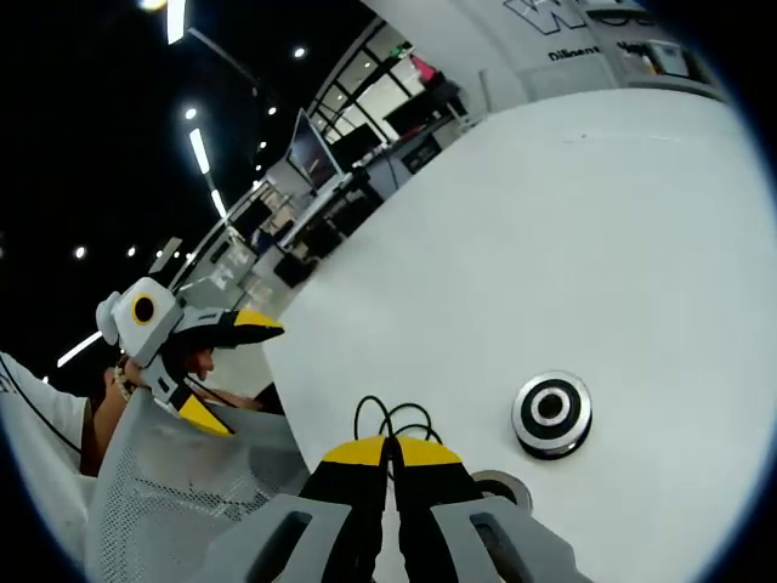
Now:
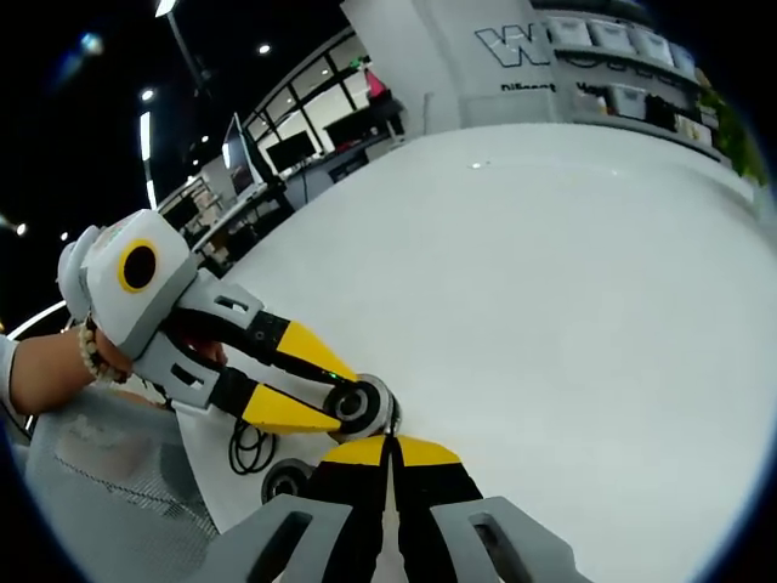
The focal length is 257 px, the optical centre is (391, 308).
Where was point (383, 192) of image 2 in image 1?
[481, 171]
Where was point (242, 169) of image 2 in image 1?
[319, 162]
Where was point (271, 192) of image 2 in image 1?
[356, 182]
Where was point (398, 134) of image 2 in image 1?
[462, 115]
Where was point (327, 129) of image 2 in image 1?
[387, 119]
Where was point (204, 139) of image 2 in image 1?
[262, 144]
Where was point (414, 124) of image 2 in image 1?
[476, 103]
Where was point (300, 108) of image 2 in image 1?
[353, 102]
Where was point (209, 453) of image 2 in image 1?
hidden
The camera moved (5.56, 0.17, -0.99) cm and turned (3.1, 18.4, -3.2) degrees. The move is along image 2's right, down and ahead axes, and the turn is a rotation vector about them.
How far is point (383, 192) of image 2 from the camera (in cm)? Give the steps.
Match in image 1: (481, 171)
Lens distortion: too large to triangulate
Depth by eye ≈ 44.4 cm
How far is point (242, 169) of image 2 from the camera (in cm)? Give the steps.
Match in image 1: (319, 162)
Lens distortion: too large to triangulate
Depth by eye ≈ 57.8 cm
